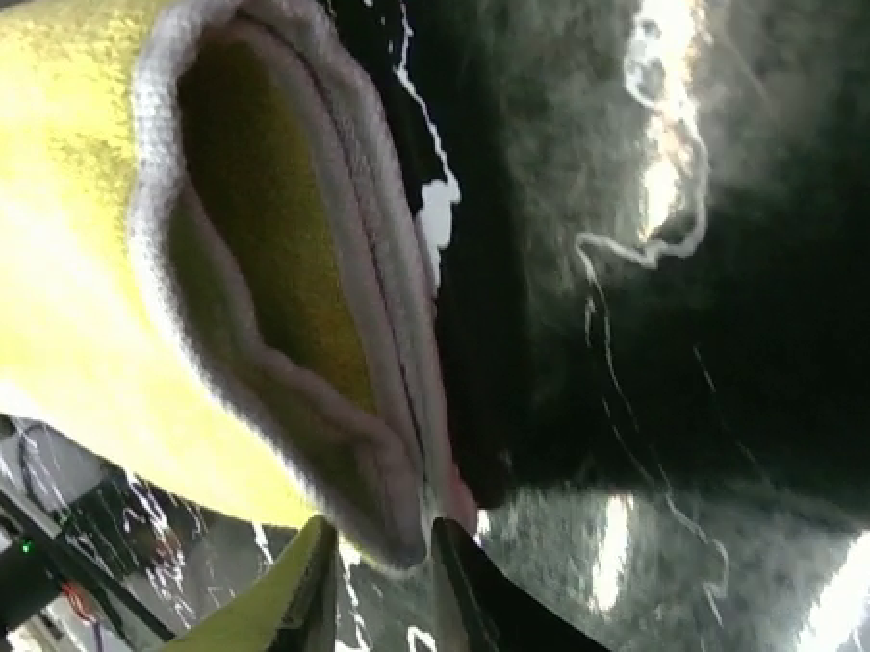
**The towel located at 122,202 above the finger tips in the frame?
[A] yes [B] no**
A

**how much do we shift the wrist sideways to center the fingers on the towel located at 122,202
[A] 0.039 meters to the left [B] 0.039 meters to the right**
A

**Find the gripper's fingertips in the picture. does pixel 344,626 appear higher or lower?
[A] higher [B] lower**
B

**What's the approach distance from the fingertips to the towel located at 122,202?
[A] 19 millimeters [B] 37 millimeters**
A

